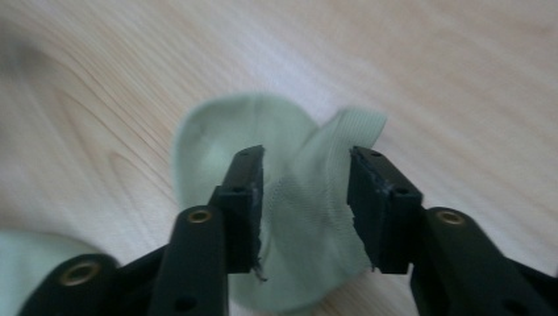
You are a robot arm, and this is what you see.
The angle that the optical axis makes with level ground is 71 deg.
